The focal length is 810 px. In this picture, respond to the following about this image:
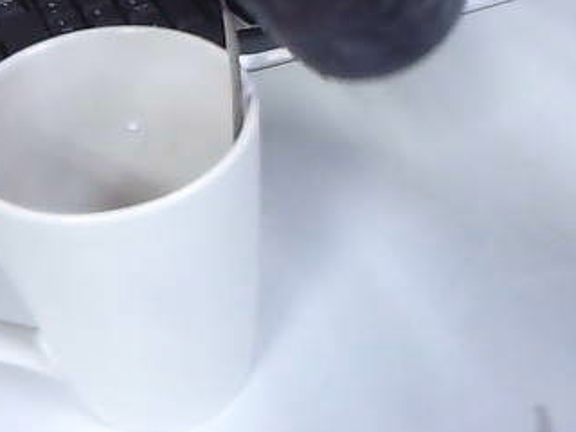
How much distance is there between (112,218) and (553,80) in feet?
0.971

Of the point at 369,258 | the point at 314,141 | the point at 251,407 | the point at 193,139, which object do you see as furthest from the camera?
the point at 314,141

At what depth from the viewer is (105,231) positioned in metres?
0.205

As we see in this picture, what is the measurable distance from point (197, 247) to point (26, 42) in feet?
0.787

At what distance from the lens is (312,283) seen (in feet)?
1.115

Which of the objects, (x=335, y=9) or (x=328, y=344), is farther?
(x=328, y=344)

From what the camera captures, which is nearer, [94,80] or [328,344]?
[94,80]

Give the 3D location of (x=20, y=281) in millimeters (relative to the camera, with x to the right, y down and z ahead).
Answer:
(-76, 19, 238)

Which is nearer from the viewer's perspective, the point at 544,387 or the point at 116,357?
the point at 116,357

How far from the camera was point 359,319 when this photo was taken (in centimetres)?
32.7

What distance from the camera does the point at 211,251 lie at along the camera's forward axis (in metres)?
0.231

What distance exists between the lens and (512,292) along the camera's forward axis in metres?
0.333

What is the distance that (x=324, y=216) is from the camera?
1.196 ft

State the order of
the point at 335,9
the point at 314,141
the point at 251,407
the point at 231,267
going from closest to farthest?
the point at 335,9
the point at 231,267
the point at 251,407
the point at 314,141

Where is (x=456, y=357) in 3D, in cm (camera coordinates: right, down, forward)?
(6.4, 5.4, 31.4)

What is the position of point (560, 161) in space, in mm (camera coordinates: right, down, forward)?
(129, -26, 383)

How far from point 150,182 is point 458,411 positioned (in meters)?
0.138

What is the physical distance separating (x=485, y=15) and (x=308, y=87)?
0.121 meters

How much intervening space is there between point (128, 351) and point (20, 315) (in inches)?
3.99

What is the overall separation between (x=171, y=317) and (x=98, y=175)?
0.229ft

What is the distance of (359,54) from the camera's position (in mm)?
245

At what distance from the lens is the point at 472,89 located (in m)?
0.421

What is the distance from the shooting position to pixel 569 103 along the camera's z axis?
411 millimetres
